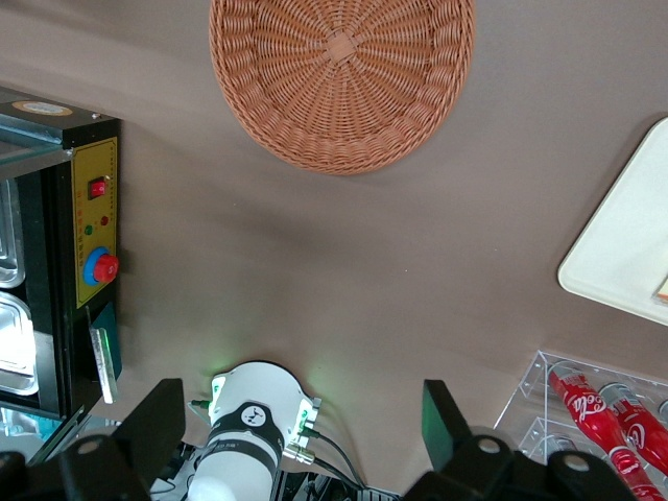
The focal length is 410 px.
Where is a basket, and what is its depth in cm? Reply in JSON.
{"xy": [341, 78], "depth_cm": 50.0}
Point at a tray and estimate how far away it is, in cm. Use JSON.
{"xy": [626, 252], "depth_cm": 57.6}
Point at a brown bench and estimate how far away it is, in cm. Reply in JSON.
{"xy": [418, 240], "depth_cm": 59.7}
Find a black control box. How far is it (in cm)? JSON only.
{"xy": [89, 231], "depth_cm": 54.1}
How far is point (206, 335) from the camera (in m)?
0.704
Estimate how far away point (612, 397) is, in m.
0.656
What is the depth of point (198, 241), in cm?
62.9
